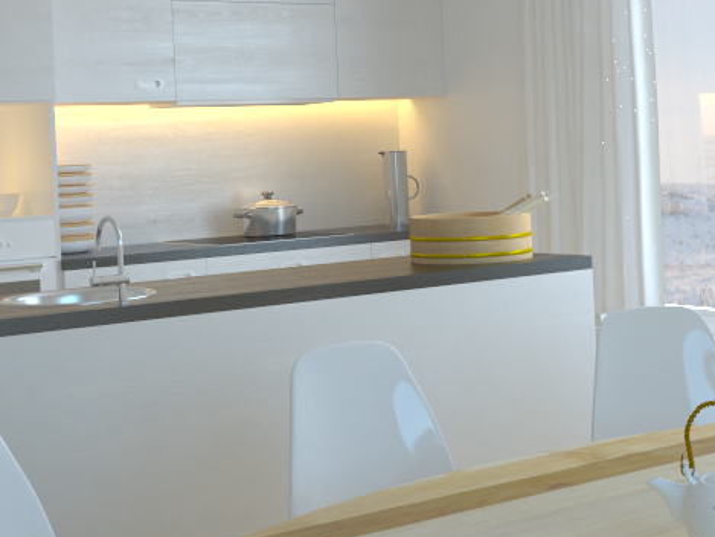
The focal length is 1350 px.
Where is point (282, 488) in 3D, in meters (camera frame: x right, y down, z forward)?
(-0.19, 0.56, 3.53)

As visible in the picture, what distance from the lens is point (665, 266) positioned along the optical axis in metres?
5.38

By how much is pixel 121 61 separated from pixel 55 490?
8.44 feet

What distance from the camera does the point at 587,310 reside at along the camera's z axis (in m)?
4.11

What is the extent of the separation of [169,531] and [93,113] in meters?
2.78

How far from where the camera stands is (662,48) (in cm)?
527

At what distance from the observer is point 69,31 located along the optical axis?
5239 mm

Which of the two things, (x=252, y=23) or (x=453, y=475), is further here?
(x=252, y=23)

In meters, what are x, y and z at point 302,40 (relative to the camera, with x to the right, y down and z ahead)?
(-0.24, -1.00, 5.84)

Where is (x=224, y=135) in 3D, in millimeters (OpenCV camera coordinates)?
(-602, -605, 6085)

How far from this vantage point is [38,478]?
3.16m

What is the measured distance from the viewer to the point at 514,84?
5.88 metres

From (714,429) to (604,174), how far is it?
278 cm

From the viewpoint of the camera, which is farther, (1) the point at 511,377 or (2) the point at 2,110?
(2) the point at 2,110

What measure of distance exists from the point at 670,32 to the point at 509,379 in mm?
1948

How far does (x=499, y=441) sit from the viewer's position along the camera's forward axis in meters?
3.93

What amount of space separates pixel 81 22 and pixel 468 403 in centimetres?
240

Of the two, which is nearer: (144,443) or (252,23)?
(144,443)

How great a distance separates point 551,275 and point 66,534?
161 centimetres

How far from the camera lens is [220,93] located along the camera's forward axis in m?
5.63

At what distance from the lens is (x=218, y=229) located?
6.09 metres

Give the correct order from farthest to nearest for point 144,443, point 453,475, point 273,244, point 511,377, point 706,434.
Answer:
point 273,244, point 511,377, point 144,443, point 706,434, point 453,475

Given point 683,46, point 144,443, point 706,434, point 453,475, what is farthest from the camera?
point 683,46
